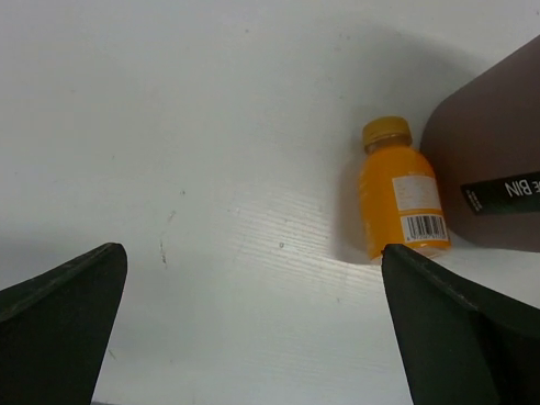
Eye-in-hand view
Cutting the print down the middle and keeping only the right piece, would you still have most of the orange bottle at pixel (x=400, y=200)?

Yes.

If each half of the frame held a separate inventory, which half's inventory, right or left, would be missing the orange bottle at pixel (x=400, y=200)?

Left.

